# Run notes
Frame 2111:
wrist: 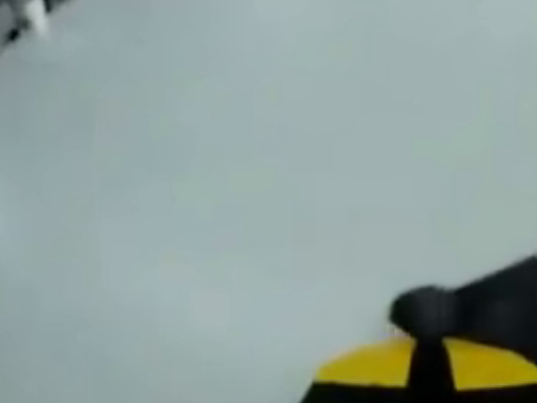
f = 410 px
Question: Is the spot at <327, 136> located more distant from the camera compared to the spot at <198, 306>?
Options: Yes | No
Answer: Yes

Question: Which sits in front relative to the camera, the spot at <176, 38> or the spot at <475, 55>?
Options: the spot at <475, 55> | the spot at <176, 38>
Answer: the spot at <475, 55>

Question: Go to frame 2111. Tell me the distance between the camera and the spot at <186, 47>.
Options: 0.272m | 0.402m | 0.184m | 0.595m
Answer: 0.402m

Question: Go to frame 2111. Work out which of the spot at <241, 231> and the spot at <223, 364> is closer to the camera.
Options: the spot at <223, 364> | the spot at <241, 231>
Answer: the spot at <223, 364>

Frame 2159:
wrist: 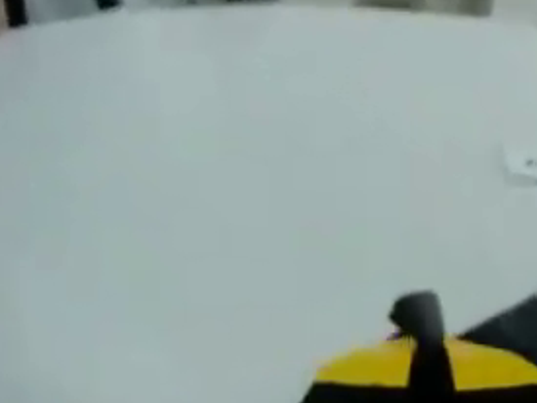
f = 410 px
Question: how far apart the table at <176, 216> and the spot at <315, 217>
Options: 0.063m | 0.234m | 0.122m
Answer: 0.122m

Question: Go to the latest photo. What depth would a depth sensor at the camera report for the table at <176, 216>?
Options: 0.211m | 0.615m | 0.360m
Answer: 0.360m

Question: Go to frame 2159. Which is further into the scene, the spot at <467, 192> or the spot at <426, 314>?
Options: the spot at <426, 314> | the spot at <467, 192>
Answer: the spot at <467, 192>

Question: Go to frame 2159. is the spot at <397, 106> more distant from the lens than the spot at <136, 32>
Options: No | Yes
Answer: No

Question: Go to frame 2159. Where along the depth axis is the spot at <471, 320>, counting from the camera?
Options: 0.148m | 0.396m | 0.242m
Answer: 0.242m

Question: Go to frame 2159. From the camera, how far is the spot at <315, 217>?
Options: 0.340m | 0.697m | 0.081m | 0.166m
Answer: 0.340m

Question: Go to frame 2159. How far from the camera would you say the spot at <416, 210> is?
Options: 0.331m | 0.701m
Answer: 0.331m

